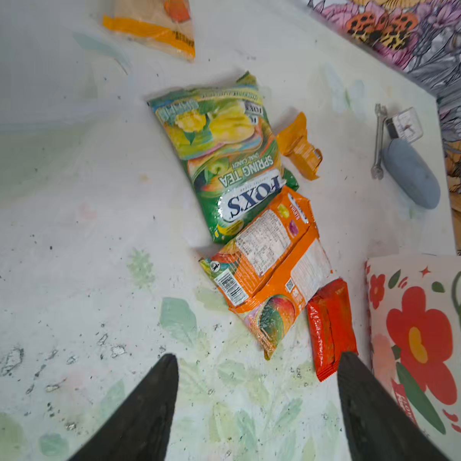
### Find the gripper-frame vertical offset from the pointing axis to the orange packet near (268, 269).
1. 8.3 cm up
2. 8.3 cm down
2

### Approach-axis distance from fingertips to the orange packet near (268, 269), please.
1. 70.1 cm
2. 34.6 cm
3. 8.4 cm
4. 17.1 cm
4

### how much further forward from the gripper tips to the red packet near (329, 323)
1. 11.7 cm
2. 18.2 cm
2

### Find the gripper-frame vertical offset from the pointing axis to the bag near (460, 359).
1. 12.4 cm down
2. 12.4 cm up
1

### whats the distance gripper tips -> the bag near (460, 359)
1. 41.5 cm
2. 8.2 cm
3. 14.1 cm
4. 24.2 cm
4

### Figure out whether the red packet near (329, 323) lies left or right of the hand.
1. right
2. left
1

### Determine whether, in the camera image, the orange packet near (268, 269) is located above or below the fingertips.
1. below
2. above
2

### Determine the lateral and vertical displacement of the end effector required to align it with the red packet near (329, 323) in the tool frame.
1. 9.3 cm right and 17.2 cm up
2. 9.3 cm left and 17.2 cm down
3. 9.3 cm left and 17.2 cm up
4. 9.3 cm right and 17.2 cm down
4

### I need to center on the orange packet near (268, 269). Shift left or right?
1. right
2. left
1

